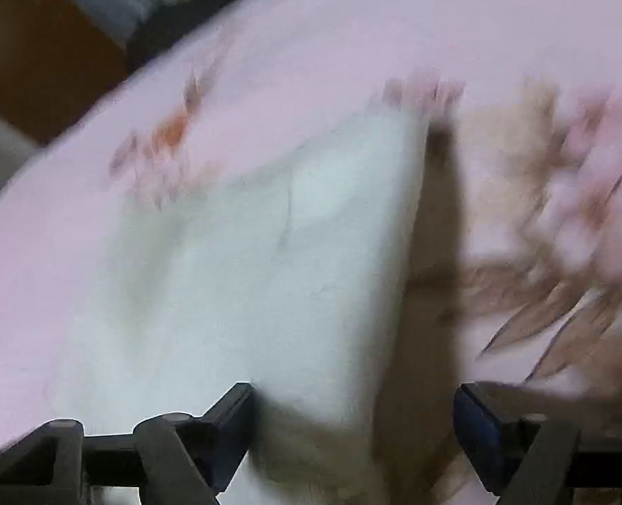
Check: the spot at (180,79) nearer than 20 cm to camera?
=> nope
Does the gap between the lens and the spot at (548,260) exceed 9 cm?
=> yep
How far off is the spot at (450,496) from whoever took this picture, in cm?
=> 12.5 cm
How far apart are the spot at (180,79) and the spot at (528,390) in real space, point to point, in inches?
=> 13.7 in
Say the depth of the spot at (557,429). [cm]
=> 7.8 cm
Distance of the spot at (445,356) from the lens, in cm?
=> 14.5 cm
